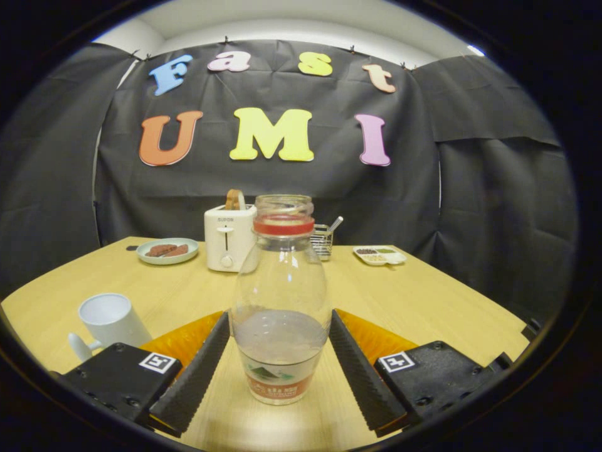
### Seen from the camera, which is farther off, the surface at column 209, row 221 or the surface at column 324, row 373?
The surface at column 209, row 221

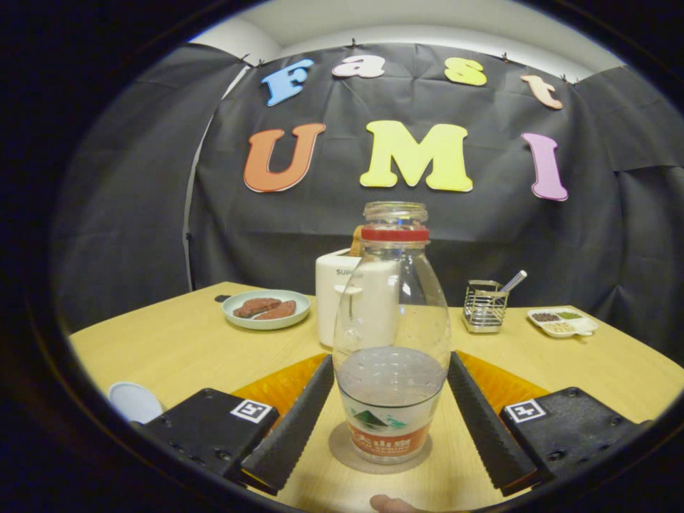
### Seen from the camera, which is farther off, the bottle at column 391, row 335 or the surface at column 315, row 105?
The surface at column 315, row 105

